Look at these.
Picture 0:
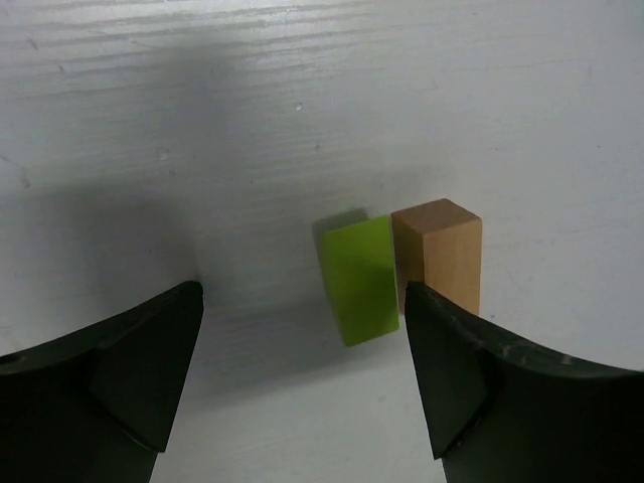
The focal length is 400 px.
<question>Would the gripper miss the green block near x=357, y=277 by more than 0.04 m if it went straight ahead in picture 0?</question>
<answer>No</answer>
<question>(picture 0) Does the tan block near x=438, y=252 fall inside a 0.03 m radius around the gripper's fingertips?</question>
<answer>No</answer>
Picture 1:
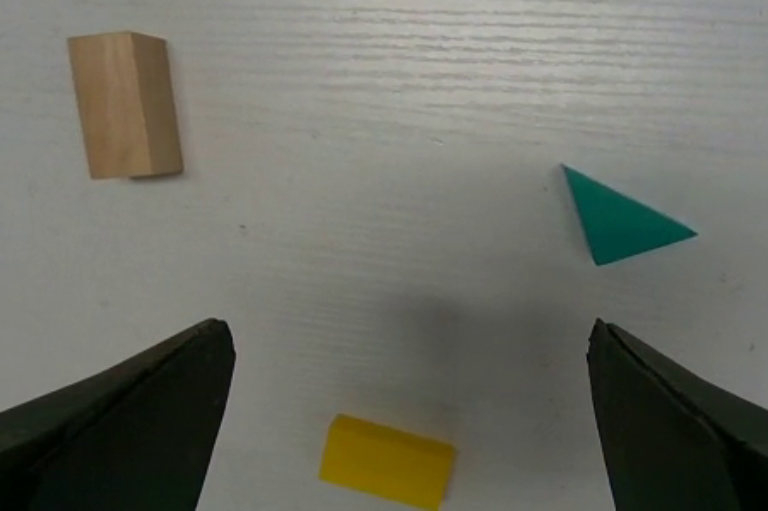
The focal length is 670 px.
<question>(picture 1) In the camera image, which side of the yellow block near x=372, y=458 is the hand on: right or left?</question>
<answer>Right</answer>
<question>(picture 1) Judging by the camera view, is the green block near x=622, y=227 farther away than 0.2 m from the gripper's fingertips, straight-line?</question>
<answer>No</answer>
